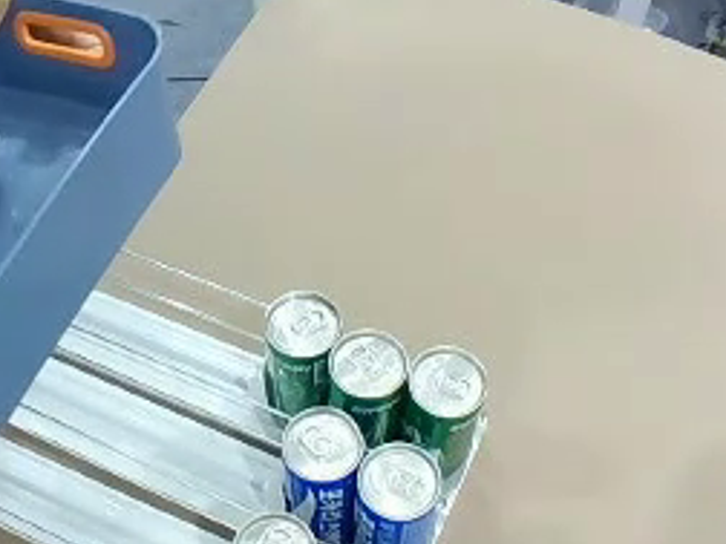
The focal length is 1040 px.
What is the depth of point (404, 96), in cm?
96.0
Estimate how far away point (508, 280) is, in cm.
85.2
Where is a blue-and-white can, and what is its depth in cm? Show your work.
Pixel: (401, 484)
Edge pixels: (359, 507), (437, 511)
Apparent size = sqrt((437 - 359)^2 + (511 - 507)^2) = 78 px
Actual size: about 4.8 cm
Depth = focal length * actual size / apparent size = 1040 * 4.8 / 78 = 64.0 cm
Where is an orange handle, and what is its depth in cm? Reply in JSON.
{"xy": [41, 33], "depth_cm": 65.5}
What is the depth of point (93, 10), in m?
0.62
